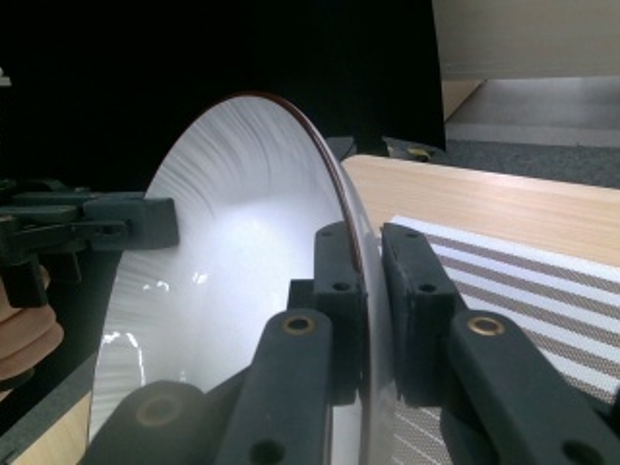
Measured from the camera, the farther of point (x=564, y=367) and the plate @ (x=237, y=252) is point (x=564, y=367).
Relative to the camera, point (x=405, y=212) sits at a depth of 461mm.
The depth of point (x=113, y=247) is 200mm.
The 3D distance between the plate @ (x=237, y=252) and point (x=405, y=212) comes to 303mm.
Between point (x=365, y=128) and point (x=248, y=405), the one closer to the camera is point (x=248, y=405).
